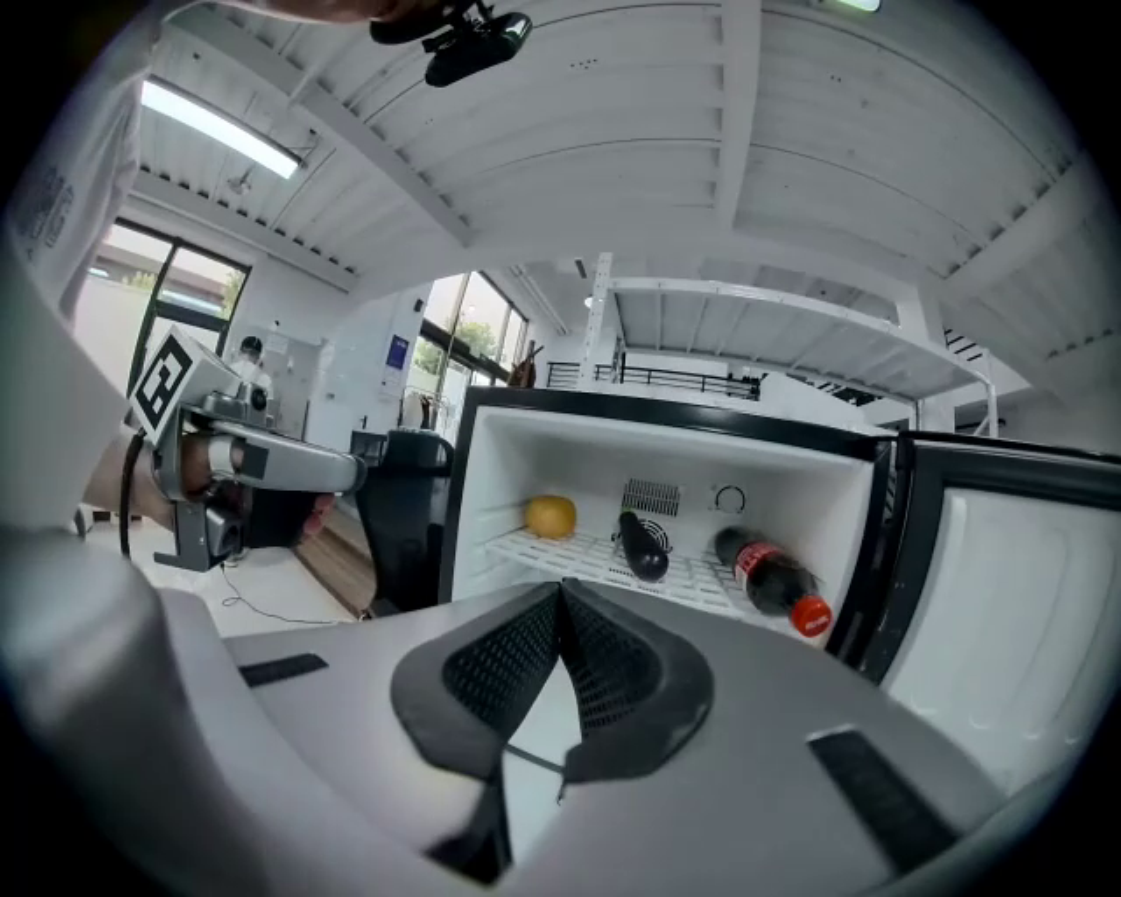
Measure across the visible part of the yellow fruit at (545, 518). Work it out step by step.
Actual size: about 7.0 cm
Opposite edges: (522, 518), (575, 518)
Size in the image = 575 - 522 = 53 px
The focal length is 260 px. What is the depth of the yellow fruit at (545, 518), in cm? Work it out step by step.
Distance from the camera = focal length * actual size / size in the image = 260 * 7.0 / 53 = 34.3 cm
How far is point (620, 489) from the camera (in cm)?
41.3
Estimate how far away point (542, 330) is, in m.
6.75
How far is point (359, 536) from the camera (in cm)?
212.9
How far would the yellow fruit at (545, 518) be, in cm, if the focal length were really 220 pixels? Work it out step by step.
Distance from the camera = focal length * actual size / size in the image = 220 * 7.0 / 53 = 29.1 cm
